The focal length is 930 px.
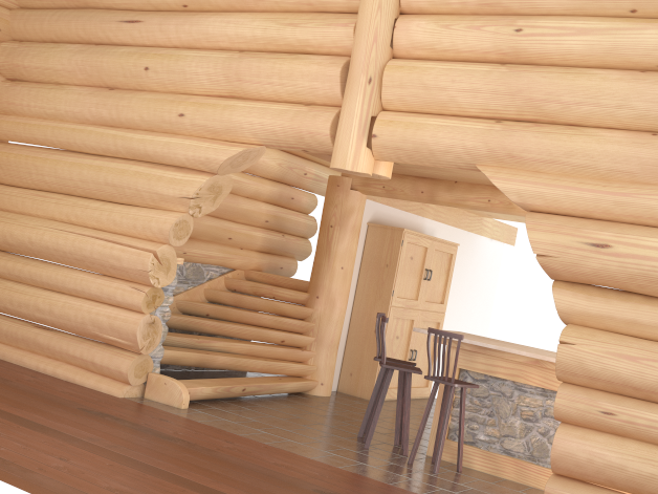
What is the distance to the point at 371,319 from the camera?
1285 cm

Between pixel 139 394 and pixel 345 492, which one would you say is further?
pixel 139 394

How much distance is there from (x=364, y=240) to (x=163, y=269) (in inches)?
159

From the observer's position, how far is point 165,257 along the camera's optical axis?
966 centimetres

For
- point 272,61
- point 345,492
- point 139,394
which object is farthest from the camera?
point 139,394

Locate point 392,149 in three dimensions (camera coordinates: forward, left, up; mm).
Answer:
(8217, -560, 860)

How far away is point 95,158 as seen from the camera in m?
10.3

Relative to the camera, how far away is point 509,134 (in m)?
7.60

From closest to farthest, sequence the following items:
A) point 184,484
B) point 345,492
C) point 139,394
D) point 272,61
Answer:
1. point 184,484
2. point 345,492
3. point 272,61
4. point 139,394

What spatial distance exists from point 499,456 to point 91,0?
6.66 m

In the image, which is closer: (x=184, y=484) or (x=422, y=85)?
(x=184, y=484)

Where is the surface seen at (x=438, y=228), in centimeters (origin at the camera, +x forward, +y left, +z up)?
(1493, -176, 30)

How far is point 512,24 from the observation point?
7.78 meters

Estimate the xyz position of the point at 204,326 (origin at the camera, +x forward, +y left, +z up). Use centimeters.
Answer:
(1161, 155, -100)

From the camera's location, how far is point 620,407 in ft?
22.6

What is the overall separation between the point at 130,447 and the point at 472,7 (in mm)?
4667

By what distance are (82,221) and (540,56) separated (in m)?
5.33

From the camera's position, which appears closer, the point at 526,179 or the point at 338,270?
the point at 526,179

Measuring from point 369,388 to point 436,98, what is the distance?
18.8ft

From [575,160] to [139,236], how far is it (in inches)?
186

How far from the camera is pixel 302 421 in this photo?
33.2 feet

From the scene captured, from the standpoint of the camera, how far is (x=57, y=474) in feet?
20.6

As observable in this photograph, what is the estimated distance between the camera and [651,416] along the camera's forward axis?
6748 millimetres
